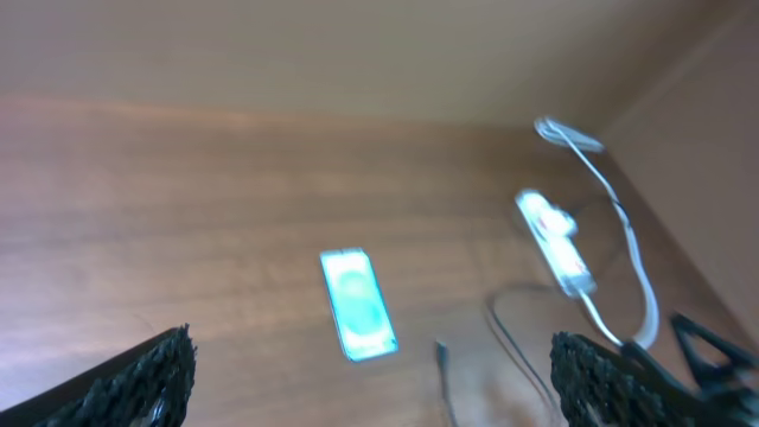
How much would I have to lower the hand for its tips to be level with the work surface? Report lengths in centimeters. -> About 38.3 centimetres.
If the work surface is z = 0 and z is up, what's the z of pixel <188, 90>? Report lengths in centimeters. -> About 3.1 centimetres.
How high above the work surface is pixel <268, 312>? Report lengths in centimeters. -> About 0.0 centimetres.
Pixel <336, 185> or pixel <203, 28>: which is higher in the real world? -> Pixel <203, 28>.
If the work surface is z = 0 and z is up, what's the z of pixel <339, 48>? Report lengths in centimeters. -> About 13.8 centimetres.
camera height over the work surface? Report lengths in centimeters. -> About 47.5 centimetres.
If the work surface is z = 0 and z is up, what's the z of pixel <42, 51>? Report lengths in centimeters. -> About 7.4 centimetres.
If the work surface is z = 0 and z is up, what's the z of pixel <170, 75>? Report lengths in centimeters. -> About 5.7 centimetres.
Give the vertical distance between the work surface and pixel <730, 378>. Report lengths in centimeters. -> About 19.4 centimetres.
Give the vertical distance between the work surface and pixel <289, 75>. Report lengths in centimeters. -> About 7.7 centimetres.
